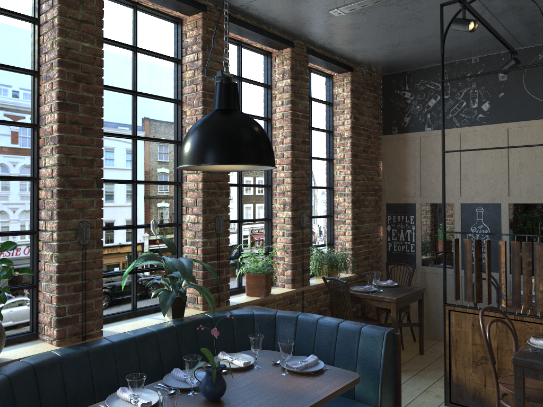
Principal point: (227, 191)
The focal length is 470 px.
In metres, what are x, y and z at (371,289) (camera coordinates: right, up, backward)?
(1.54, -1.05, -4.99)

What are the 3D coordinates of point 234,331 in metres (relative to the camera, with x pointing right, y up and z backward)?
(0.06, -1.06, -3.55)

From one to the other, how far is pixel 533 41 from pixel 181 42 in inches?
145

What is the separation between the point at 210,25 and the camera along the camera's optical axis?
3.80m

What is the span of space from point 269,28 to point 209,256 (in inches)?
86.8

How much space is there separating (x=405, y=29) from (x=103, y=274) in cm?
355

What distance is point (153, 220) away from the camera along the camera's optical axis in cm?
343

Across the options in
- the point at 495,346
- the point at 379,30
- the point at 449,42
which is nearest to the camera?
the point at 495,346

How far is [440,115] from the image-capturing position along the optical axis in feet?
18.4

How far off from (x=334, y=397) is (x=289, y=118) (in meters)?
2.80

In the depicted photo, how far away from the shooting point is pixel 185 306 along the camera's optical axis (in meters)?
3.83

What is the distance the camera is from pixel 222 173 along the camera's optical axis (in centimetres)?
387

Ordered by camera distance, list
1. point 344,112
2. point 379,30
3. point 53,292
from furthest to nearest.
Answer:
point 344,112 → point 379,30 → point 53,292

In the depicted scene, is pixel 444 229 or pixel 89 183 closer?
pixel 89 183

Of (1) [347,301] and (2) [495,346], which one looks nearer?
(2) [495,346]

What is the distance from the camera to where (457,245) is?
12.5ft

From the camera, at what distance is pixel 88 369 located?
2734 mm

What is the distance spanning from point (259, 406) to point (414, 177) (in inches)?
167

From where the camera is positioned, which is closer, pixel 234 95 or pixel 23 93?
pixel 234 95

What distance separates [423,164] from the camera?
5.71 m

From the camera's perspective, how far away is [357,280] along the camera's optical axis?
5.56 meters

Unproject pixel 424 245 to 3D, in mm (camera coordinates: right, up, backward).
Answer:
(2406, -654, -5693)

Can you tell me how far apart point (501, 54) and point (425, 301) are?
9.72 feet
